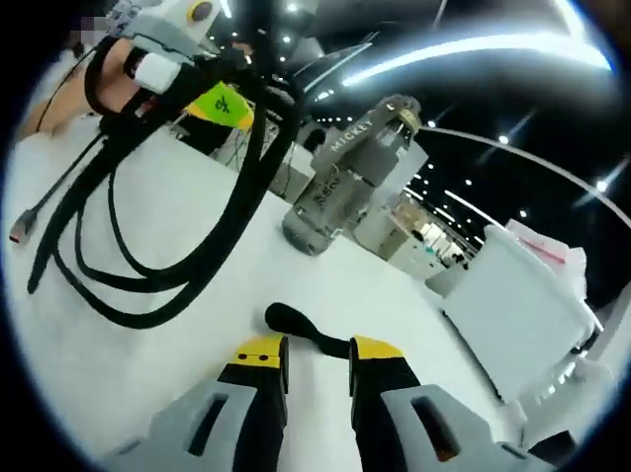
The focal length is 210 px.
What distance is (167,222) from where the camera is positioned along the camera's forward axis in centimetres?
14.2

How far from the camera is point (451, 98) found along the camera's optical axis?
220.7 centimetres

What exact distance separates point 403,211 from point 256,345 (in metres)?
4.283

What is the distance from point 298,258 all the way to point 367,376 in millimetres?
185

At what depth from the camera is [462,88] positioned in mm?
1826

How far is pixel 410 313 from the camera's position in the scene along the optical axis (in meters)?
0.323

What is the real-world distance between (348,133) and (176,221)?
0.179 m

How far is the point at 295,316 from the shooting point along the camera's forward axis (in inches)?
5.15

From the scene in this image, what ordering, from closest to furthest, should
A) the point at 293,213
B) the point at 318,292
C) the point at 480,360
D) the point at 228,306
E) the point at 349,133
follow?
the point at 228,306, the point at 349,133, the point at 318,292, the point at 293,213, the point at 480,360

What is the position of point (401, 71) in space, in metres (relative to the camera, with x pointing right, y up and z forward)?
(1.417, 2.824, 2.520)

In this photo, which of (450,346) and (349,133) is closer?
(349,133)

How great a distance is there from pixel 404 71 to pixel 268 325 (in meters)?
3.971

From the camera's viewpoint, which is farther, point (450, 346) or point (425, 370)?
point (450, 346)

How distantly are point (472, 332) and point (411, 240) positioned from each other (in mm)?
2667

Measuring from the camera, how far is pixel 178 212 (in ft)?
0.530

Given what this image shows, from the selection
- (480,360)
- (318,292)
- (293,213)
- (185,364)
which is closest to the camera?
(185,364)

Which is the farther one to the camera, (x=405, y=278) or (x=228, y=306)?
(x=405, y=278)

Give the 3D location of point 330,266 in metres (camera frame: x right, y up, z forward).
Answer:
(0.021, -0.041, 0.283)

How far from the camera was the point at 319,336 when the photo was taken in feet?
0.476

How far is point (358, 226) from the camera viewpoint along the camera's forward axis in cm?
390.0

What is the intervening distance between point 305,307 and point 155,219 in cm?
14.9

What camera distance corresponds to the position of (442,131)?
3.069 m

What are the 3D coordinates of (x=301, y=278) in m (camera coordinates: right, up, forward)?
(-0.015, -0.044, 0.211)
